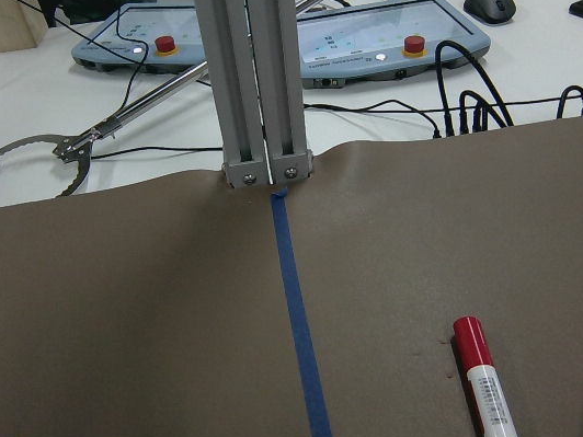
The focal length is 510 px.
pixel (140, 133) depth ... 27 inches
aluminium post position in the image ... (275, 64)
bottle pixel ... not in this picture
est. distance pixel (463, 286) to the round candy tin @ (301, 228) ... round candy tin not visible
